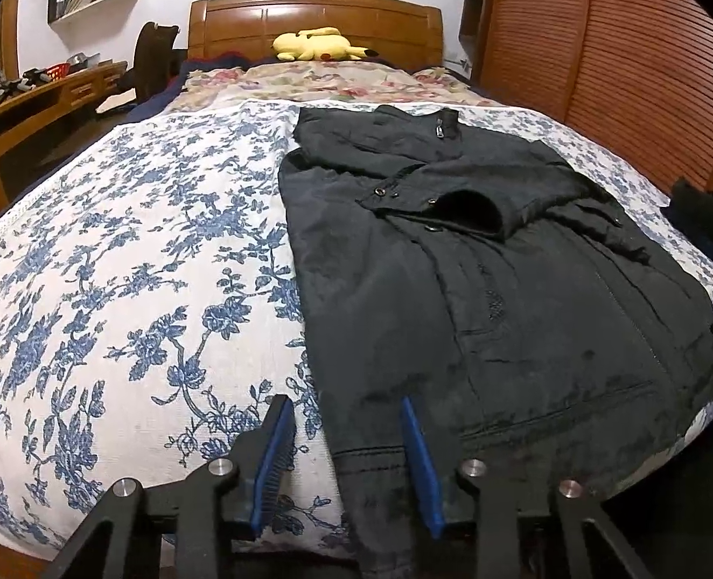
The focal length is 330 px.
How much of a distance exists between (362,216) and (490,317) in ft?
0.43

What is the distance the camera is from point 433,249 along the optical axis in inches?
7.95

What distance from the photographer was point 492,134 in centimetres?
58.3

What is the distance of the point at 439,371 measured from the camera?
135 millimetres

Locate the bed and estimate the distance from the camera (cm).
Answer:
(113, 284), 18.2 cm

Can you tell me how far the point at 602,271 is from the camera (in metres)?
0.24

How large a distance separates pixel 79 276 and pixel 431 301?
9.69 inches

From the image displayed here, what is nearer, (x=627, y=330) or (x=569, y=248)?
(x=627, y=330)

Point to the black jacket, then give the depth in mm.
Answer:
(490,296), 172 mm

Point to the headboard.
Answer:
(314,20)

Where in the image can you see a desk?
(21, 118)

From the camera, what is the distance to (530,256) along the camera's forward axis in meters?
0.22

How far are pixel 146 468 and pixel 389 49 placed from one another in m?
1.99

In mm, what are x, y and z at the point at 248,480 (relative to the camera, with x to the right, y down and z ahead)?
(-26, 45, 66)

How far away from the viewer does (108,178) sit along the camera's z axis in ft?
1.17

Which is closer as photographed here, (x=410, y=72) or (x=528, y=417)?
(x=528, y=417)

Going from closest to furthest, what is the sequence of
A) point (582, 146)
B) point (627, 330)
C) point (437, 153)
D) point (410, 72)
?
point (627, 330), point (437, 153), point (582, 146), point (410, 72)

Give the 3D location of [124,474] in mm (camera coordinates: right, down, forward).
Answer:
(-91, 69, 91)

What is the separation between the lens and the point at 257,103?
2.161ft

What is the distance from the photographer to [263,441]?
0.271 feet

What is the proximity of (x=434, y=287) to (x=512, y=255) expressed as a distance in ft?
0.26
